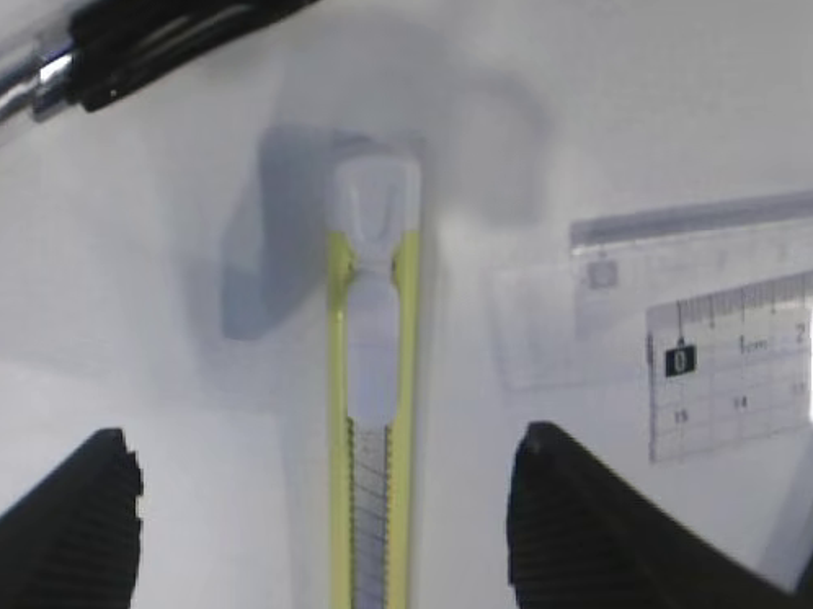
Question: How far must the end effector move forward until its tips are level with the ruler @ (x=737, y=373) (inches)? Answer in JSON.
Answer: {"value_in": 0.4}

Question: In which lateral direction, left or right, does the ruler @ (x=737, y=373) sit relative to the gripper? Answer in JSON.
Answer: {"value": "right"}

